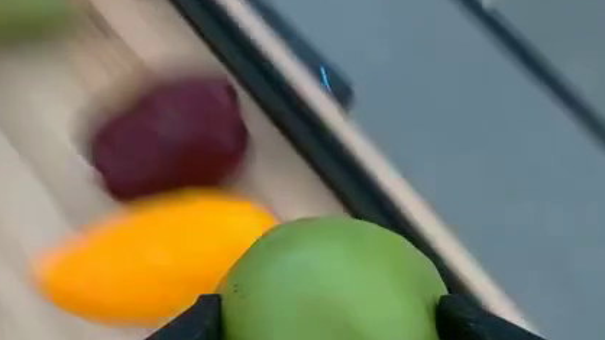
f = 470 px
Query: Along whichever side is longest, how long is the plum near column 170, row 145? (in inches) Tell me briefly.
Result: Taking its longest dimension, the plum near column 170, row 145 measures about 2.9 inches.
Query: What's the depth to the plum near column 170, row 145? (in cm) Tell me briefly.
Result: Along the camera's viewing axis, the plum near column 170, row 145 is 21.8 centimeters out.
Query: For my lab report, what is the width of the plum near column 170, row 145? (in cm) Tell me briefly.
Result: The span of the plum near column 170, row 145 from edge to edge is 5.0 centimeters.
